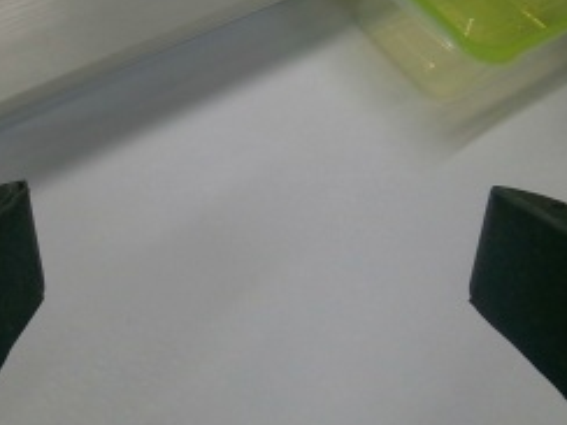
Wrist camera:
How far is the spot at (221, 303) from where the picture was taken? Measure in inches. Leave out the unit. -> 8.6
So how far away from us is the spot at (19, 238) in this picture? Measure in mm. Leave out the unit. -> 84
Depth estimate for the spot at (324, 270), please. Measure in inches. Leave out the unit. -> 9.4
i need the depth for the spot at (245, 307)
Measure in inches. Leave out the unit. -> 8.7
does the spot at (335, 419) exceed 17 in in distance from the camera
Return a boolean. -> False
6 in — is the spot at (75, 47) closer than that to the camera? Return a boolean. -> False
